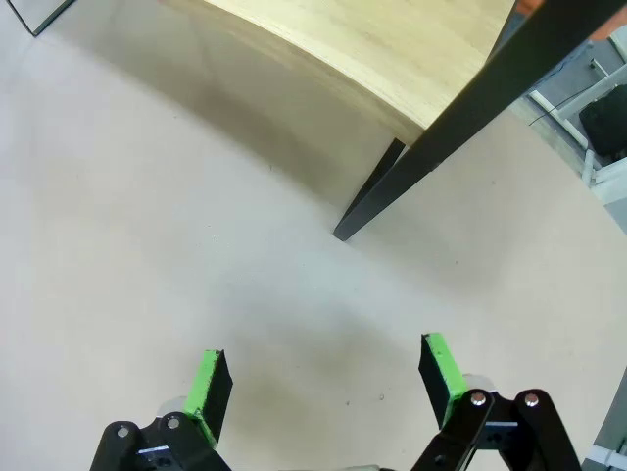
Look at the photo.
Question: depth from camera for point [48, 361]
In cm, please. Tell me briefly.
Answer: Looks like 24.4 centimeters.

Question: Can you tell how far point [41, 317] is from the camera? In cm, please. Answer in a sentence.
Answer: Its depth is about 24.9 centimeters.

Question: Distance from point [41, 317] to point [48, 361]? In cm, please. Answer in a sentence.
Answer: I'd say 4.0 centimeters.

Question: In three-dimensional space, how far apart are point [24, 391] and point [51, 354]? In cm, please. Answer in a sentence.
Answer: It comes to 6.1 centimeters.

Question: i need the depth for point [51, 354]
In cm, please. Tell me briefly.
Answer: 24.5 centimeters or so.

